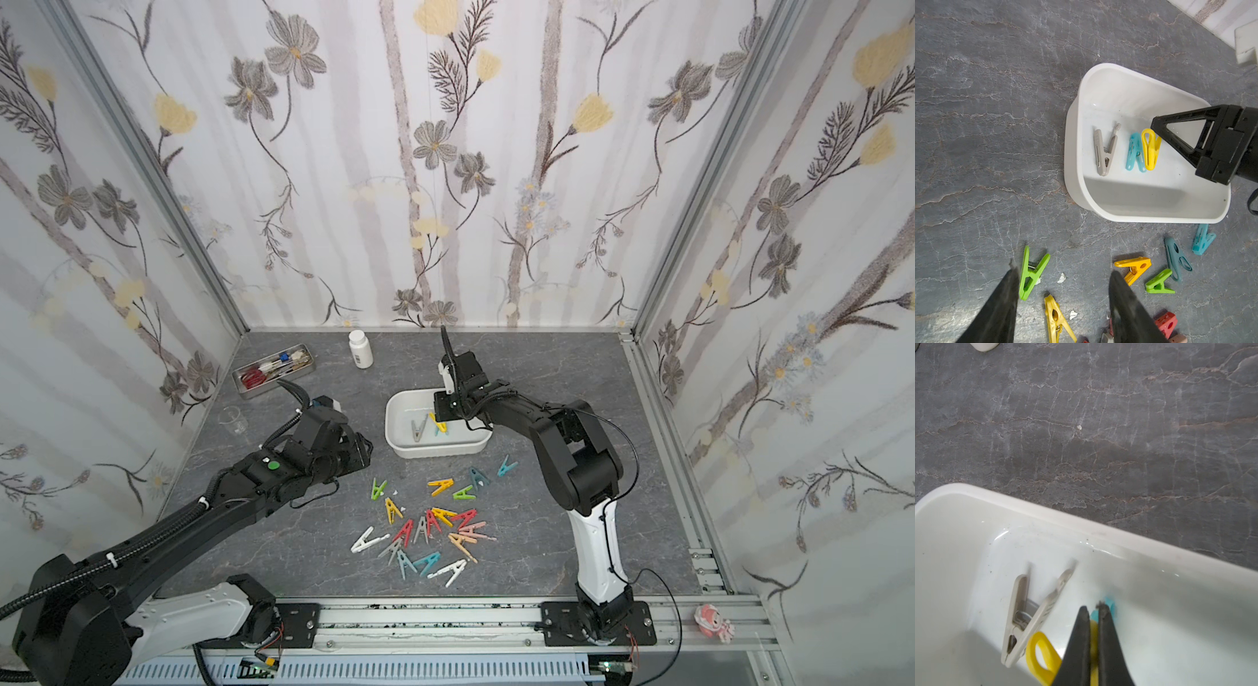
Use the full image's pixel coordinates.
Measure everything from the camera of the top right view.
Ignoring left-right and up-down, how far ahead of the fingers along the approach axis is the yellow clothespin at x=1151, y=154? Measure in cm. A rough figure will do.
The yellow clothespin at x=1151, y=154 lies ahead of the gripper tips, along the gripper axis, by 19 cm.
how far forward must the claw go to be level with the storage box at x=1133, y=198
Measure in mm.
Only counting the approach direction, the storage box at x=1133, y=198 is forward of the fingertip plane by 168 mm.
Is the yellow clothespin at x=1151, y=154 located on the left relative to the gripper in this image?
No
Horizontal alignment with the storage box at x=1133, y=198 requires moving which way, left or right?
Relative to my fingers, the storage box at x=1133, y=198 is on my right.
